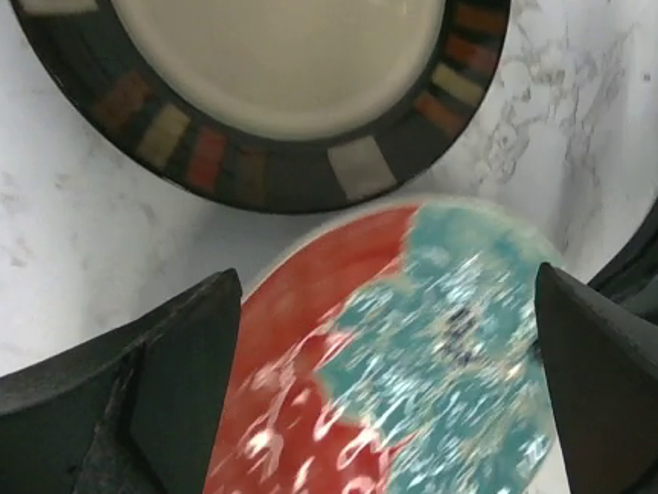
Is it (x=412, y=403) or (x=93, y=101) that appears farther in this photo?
(x=412, y=403)

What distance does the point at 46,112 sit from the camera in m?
0.24

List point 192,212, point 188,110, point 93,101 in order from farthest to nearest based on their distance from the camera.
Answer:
point 192,212
point 188,110
point 93,101

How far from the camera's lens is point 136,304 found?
0.866 feet

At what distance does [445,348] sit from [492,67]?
0.14 meters

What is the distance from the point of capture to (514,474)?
32.9 centimetres

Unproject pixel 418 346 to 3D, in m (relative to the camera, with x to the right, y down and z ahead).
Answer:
(0.044, 0.049, 0.293)

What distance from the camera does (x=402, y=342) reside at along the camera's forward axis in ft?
0.95

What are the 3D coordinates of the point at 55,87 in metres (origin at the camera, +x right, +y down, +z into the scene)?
(-0.105, -0.062, 0.238)

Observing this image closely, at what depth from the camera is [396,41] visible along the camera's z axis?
283 millimetres

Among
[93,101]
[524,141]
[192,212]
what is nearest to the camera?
[93,101]

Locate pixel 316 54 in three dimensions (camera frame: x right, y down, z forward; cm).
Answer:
(-0.6, -8.8, 26.8)

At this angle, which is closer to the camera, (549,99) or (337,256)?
(337,256)

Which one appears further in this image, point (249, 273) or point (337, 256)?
point (249, 273)

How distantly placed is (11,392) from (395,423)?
243mm

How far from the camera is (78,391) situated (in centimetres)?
7.9

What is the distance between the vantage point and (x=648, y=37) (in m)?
0.37

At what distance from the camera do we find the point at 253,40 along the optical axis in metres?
0.26

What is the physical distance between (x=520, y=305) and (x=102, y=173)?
0.21 m

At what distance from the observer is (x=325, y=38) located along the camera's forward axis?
26.9 centimetres

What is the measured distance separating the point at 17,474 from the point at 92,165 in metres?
0.20

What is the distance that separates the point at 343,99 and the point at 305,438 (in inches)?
6.16

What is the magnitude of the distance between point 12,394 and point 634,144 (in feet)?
1.30
